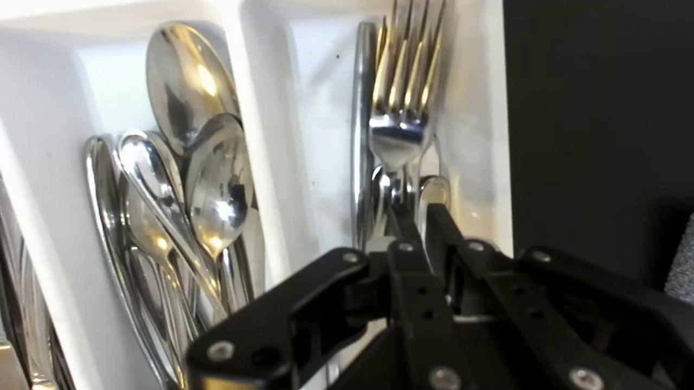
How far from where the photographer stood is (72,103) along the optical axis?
0.18m

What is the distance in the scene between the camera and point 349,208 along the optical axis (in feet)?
0.68

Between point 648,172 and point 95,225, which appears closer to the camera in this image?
point 95,225

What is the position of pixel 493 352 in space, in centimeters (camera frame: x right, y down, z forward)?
(3.1, 3.4, 8.6)

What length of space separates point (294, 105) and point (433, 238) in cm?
9.3

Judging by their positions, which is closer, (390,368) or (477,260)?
(390,368)

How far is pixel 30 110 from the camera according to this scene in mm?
162

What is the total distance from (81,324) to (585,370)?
193 mm

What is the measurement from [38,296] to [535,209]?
256 millimetres

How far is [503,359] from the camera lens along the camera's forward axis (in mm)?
84

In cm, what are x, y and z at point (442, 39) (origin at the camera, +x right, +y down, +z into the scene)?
(4.2, -7.1, 17.9)

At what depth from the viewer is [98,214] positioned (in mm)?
189

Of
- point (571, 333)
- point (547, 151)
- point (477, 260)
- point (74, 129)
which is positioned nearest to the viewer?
point (571, 333)

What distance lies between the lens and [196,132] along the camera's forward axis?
18.5 centimetres

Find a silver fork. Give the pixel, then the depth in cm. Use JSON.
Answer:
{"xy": [398, 138], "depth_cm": 18.8}

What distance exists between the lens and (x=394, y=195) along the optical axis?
202mm

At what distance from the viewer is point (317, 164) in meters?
0.20

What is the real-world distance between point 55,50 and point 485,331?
0.20 meters
